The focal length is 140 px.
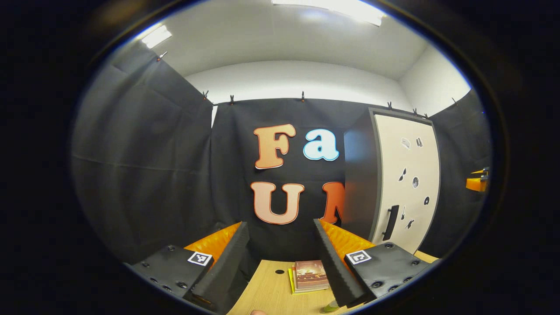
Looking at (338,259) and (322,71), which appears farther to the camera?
(322,71)

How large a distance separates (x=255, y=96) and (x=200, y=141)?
2.057ft

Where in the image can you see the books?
(310, 275)

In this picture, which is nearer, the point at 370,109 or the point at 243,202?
the point at 370,109

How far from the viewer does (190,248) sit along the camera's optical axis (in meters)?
0.072

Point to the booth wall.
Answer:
(145, 175)

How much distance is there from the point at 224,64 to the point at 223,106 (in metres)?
1.315

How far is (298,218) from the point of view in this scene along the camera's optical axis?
0.816 metres

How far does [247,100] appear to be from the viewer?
1.053 m

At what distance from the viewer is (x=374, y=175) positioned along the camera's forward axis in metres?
0.383

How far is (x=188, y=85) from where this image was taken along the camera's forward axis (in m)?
0.621

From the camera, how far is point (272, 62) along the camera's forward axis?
1.412 meters

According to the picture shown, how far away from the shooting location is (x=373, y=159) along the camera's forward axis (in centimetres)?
39.4

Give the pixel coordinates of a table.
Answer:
(271, 288)

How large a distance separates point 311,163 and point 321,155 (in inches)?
3.69

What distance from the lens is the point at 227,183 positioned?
0.909 meters

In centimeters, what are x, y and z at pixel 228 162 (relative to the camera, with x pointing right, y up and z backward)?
(-36.2, -2.7, -94.2)

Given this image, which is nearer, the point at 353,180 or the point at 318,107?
the point at 353,180

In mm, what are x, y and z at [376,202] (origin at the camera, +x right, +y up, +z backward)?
(311, -158, -349)

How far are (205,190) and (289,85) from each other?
1342mm
